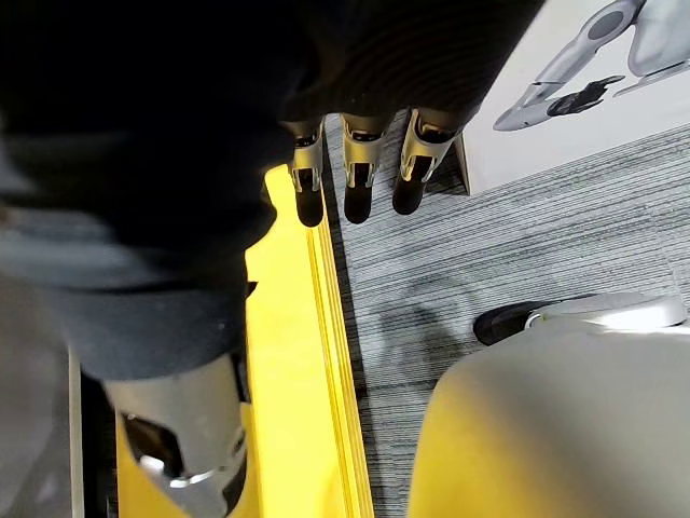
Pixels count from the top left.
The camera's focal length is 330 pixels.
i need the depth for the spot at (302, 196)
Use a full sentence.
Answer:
The estimated depth of the spot at (302, 196) from the camera is 16.0 centimetres.
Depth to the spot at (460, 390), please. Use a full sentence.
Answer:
Seen from the camera, the spot at (460, 390) lies at a depth of 15.6 centimetres.
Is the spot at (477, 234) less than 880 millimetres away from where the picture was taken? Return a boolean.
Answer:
True
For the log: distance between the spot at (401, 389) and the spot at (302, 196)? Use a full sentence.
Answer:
The spot at (401, 389) and the spot at (302, 196) sit about 54.5 centimetres from each other.
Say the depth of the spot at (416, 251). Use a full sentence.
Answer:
From the viewpoint of this photo, the spot at (416, 251) is 62.3 centimetres away.
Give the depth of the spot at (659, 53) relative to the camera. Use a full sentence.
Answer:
The distance between the lens and the spot at (659, 53) is 31.1 centimetres.
